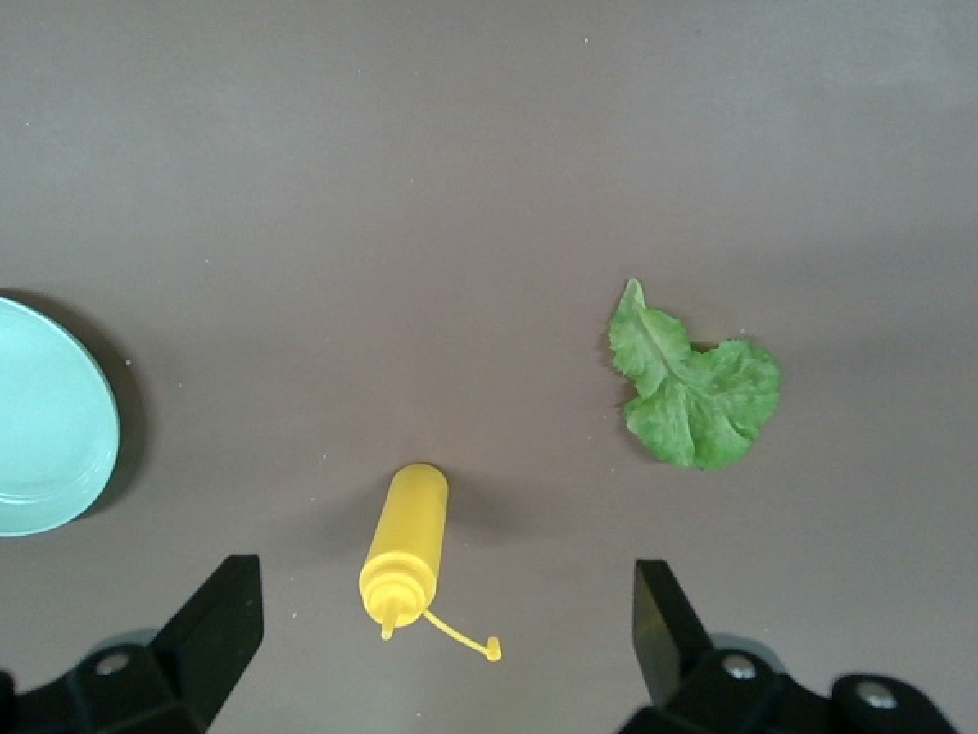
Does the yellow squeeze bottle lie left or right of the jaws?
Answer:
Left
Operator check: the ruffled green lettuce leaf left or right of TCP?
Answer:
Right
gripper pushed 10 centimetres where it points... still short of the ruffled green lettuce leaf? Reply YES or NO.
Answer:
YES
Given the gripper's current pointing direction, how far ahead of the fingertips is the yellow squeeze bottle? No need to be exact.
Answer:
About 23 centimetres
